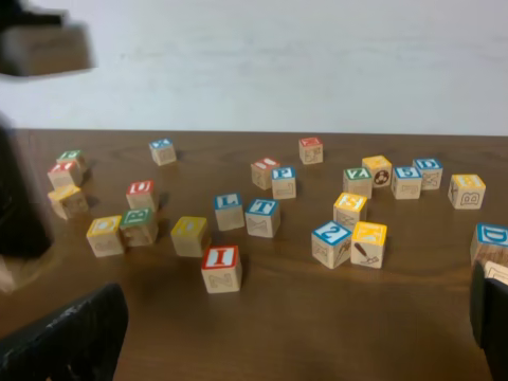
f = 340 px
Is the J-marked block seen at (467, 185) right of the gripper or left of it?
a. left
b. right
b
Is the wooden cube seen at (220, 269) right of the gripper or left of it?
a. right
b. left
b
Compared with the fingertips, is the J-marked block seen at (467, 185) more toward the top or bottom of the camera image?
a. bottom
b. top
b
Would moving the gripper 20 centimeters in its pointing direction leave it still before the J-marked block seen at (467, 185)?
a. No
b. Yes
b
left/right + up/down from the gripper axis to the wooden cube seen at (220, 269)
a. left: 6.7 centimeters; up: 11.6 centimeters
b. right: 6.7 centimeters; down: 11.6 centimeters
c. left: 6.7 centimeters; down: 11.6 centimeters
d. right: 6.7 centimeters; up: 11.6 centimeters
c
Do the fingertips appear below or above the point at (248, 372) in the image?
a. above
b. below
a
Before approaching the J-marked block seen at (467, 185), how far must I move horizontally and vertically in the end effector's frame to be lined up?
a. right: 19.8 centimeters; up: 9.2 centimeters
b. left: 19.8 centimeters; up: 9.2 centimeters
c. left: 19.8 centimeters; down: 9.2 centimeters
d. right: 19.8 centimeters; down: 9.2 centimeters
d
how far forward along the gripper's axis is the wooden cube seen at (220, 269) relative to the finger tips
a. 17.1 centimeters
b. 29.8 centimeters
a
